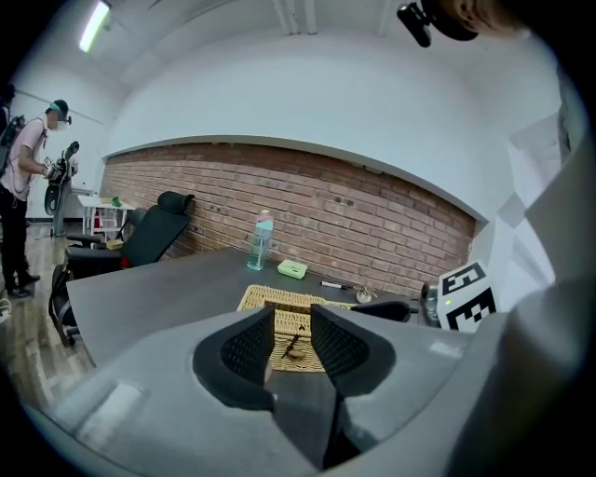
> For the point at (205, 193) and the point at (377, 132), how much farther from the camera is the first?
30.6 centimetres.
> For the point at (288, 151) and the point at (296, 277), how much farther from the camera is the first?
14.4 centimetres.
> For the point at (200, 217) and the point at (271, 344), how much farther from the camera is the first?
81.1 centimetres.
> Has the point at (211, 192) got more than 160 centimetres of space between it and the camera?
Nope.
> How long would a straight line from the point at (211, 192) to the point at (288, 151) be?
59.8 centimetres.
